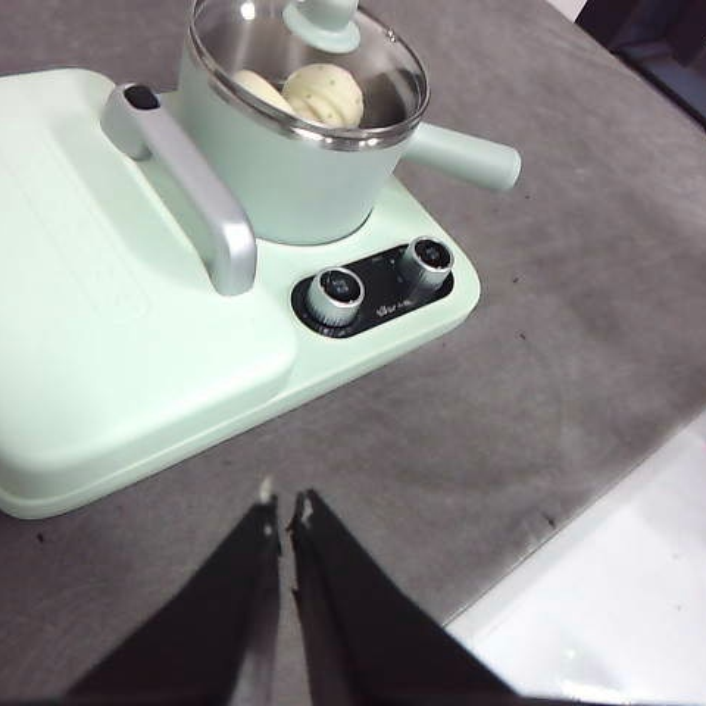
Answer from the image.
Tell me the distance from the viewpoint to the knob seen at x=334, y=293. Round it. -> It's 41cm away.
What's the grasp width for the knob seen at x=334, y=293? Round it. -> I'd put it at 3cm.
